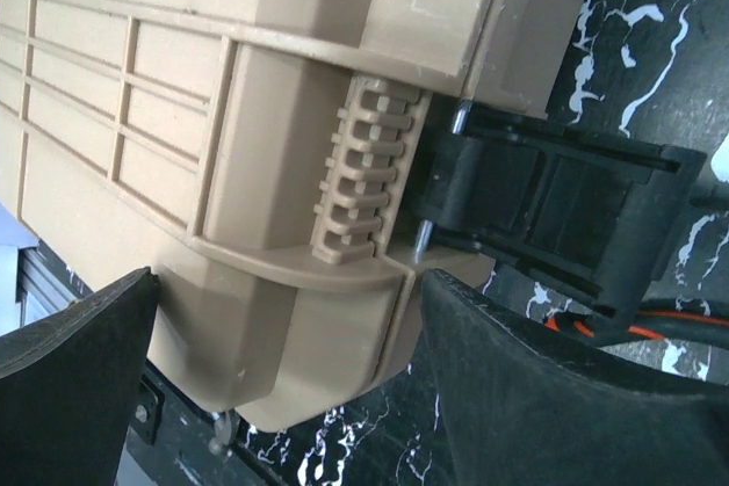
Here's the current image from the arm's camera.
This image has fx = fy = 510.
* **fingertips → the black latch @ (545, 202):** 7.3cm.
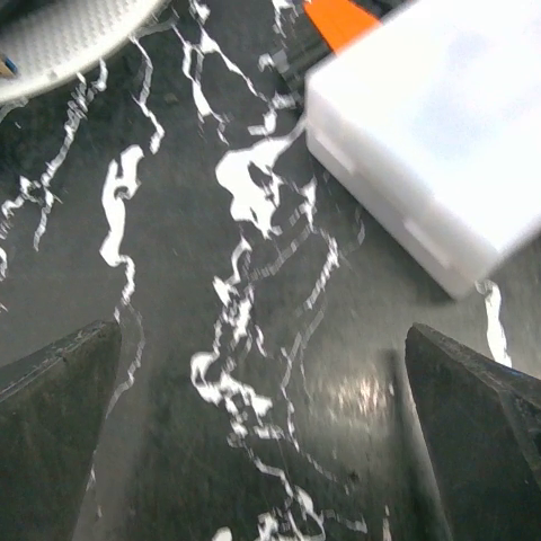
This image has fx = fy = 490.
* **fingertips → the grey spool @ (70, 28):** 17.4cm.
